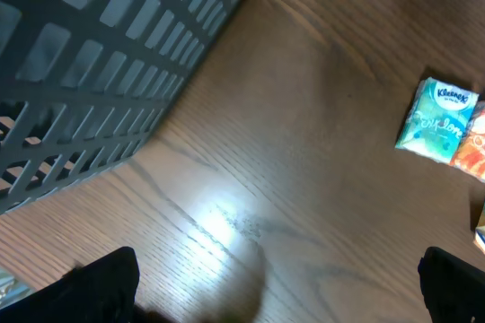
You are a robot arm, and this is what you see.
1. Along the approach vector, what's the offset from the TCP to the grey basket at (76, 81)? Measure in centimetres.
About 8.4 centimetres.
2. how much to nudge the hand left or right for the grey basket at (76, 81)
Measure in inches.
4.1 inches left.
